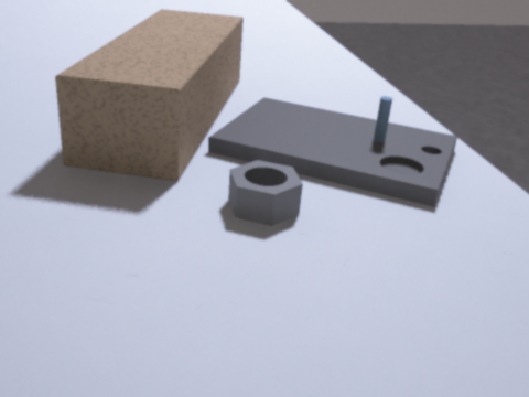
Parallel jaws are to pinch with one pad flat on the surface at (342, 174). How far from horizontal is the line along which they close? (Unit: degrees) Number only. 1
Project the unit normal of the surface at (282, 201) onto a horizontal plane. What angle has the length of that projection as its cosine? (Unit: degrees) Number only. 0
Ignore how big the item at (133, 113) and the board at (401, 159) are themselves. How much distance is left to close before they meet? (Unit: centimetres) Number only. 0.6
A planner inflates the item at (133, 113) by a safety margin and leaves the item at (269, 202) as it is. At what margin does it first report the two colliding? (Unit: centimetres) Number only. 3.1
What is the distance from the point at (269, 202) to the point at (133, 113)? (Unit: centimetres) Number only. 8.5
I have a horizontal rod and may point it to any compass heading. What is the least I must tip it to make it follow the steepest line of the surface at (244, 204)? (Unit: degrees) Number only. 90
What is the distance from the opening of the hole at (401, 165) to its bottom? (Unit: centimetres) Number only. 0.4
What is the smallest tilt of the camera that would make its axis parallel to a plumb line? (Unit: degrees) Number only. 62
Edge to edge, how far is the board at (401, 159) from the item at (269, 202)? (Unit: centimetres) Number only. 2.8
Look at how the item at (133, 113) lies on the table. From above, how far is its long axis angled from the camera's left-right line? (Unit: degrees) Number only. 82
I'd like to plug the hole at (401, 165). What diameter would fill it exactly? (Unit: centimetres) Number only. 2.4
